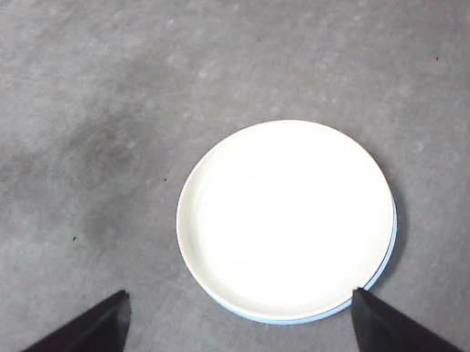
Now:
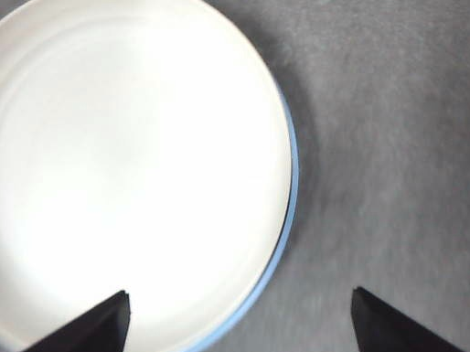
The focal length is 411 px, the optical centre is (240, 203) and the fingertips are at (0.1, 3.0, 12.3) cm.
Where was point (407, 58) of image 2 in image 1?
[466, 187]
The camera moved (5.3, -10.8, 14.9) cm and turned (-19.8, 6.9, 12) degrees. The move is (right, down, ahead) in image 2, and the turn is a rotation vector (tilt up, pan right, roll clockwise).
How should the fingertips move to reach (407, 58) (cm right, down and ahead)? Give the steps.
Match in image 1: (466, 187)
Lens distortion: small
Corrected for the turn = (466, 187) rotated by (19.8, -6.9, -12) degrees = (399, -2)
Disparity in y = -2 − 58 = -60 px
Pixels from centre = -2 − 203 = -205 px
Depth = (focal length × move down − pixels from centre × move ahead) ÷ disparity = (411 × (-10.8) − (-205) × 14.9) ÷ (-60) = (-4438.8 − (-3054.5)) ÷ (-60) = -1384.3 ÷ (-60) = 23.1 cm
Right of the camera ≈ 9.3 cm
Down from the camera ≈ -8.1 cm
From the fingertips = (right, down, depth) − fingertips = (9.3, -8.1, 23.1) − (0.1, 3.0, 12.3) = (9.2, -11.1, 10.8) cm
If I closed now, would that point be between the fingertips? no
